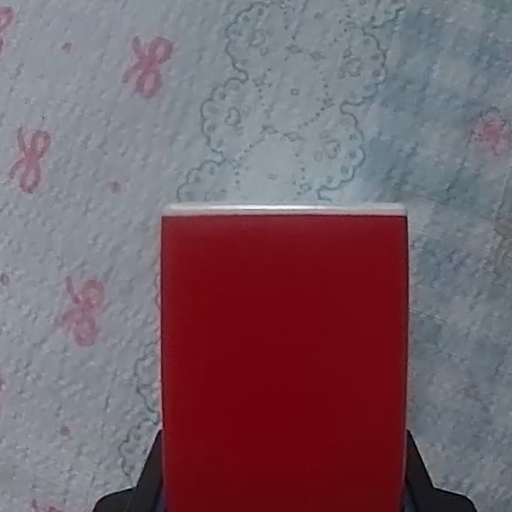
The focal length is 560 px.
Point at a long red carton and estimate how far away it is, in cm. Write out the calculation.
Location: (284, 458)
Opposite edges: (162, 466), (406, 466)
Size in the image = 406 − 162 = 244 px
Actual size ≈ 3.9 cm
Distance from the camera = focal length × actual size / size in the image = 560 × 3.9 / 244 = 9.0 cm
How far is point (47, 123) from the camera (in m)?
0.12
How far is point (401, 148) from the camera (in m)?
0.12
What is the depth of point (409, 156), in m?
0.12
